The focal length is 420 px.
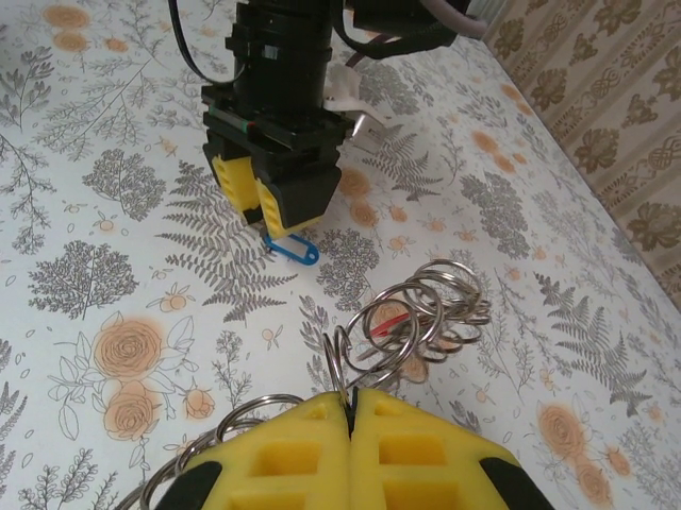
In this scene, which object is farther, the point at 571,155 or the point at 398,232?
the point at 571,155

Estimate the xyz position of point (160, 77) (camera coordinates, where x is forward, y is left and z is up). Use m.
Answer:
(0.411, 0.183, 0.178)

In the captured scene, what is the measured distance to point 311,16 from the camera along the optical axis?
0.22 metres

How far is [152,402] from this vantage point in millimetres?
252

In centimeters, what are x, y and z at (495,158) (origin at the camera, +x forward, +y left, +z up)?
(54.2, -19.9, 12.6)

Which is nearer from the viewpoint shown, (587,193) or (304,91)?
(304,91)

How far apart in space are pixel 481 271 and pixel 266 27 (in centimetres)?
29.9

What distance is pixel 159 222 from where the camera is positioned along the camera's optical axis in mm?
322

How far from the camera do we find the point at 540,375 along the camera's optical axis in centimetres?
36.8

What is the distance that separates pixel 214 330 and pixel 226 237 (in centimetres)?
8.1

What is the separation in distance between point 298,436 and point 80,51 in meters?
0.46

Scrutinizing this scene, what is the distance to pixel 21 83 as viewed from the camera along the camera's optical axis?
0.35 meters

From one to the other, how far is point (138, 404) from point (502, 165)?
0.49 m

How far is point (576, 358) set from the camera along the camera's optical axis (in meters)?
0.40

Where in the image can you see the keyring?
(420, 308)

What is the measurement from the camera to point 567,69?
654mm

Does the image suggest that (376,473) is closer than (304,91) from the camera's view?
Yes

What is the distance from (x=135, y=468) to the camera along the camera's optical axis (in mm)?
231
